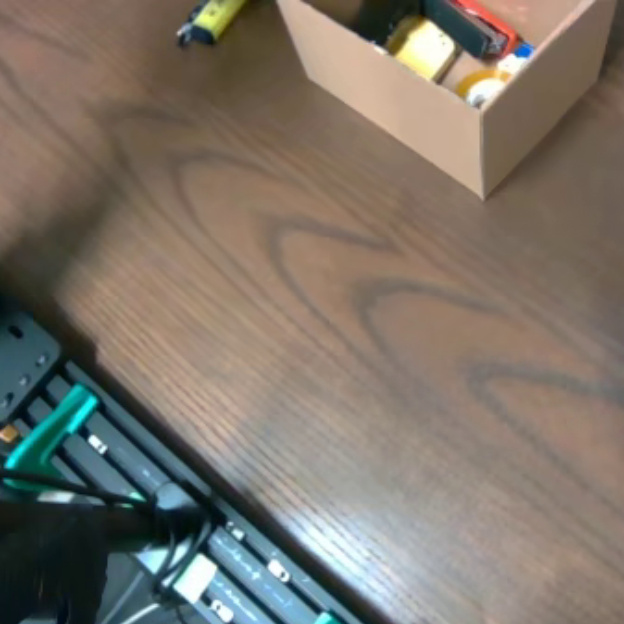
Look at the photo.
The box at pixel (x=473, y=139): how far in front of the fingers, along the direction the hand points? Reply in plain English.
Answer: That'd be 13.0 inches.
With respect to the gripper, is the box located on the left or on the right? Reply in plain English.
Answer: Right for the box.
